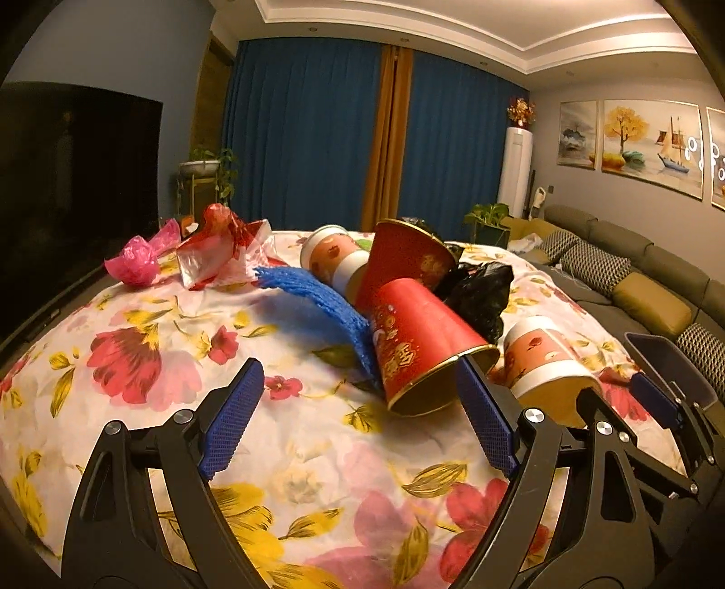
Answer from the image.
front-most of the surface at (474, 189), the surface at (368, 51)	The surface at (368, 51).
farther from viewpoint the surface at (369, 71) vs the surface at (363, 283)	The surface at (369, 71).
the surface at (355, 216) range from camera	9.8 feet.
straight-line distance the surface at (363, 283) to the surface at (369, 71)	10.3 feet.
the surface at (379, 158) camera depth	9.0 feet.
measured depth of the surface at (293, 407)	0.5 feet.
